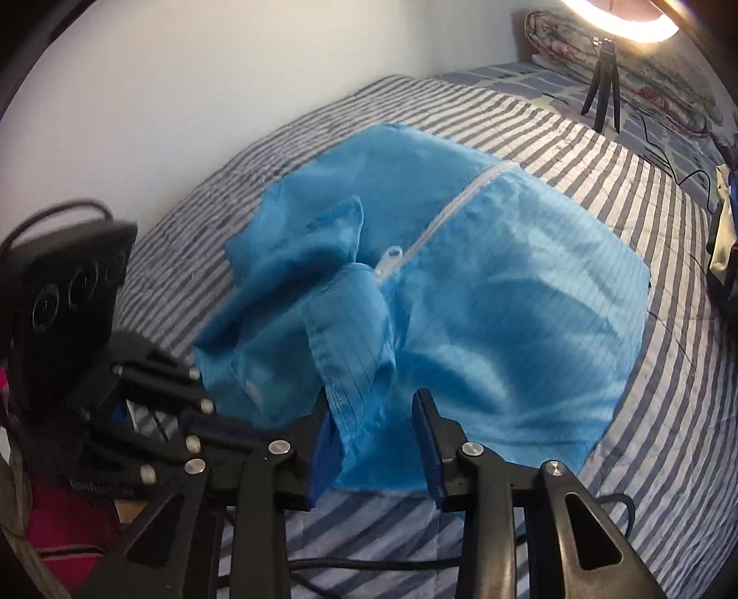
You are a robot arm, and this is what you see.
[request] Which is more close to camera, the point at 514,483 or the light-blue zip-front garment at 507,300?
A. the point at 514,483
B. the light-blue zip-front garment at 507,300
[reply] A. the point at 514,483
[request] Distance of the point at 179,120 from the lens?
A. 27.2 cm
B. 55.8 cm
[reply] A. 27.2 cm
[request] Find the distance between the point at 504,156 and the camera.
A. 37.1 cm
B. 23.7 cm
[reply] B. 23.7 cm
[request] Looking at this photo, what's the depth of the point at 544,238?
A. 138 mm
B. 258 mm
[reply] A. 138 mm
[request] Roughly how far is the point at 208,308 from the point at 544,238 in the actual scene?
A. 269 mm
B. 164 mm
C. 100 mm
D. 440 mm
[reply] A. 269 mm
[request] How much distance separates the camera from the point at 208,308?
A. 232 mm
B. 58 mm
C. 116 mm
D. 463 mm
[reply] A. 232 mm
